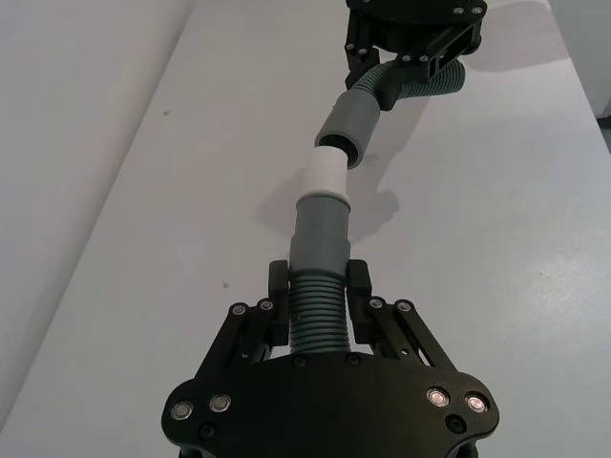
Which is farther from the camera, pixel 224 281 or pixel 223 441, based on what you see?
pixel 224 281

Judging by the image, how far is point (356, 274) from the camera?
154mm

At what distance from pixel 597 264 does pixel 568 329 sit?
0.05 m

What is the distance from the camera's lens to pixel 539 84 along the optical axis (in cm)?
36.1

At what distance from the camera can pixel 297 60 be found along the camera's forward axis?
17.97 inches

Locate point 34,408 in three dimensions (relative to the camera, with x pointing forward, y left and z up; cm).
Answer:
(26.3, 19.1, -12.6)

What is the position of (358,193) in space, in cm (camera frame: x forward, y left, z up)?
(33.0, -4.7, 3.3)

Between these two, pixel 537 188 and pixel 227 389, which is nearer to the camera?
pixel 227 389

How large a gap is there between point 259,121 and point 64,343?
0.907 feet

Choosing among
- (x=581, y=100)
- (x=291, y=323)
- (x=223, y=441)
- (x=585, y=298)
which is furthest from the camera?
(x=581, y=100)

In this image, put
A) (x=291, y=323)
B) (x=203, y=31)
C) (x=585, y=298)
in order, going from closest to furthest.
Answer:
(x=291, y=323) < (x=585, y=298) < (x=203, y=31)

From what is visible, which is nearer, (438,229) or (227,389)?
(227,389)

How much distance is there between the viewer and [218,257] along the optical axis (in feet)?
1.06

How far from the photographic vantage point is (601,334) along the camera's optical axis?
240 millimetres

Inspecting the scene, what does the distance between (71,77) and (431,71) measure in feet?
1.15

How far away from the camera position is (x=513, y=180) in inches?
12.11

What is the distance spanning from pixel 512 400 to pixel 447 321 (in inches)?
2.33

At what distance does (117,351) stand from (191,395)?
21.7 centimetres

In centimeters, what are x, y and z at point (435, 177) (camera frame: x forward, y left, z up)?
(32.4, -11.3, 4.5)

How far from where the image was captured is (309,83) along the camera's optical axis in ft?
1.40

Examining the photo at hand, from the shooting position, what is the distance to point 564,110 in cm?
33.8

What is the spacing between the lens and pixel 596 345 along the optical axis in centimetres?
23.8

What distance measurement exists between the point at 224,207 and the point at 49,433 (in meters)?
0.21
